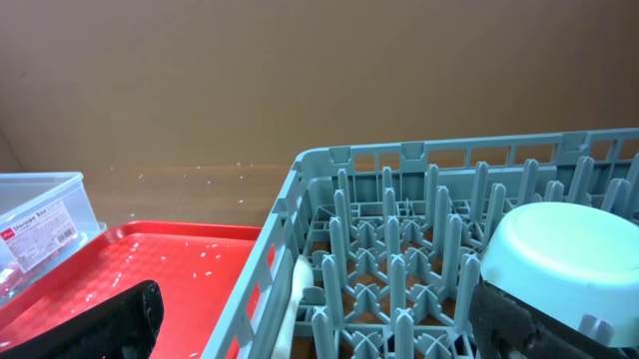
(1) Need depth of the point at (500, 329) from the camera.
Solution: 8.0 cm
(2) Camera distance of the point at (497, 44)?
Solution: 49.4 cm
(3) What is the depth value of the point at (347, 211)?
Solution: 40.9 cm
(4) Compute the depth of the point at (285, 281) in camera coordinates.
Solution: 29.7 cm
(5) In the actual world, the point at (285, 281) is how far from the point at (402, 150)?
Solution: 22.8 cm
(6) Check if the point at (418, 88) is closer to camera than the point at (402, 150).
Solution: no
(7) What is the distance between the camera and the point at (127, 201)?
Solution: 59.8 cm
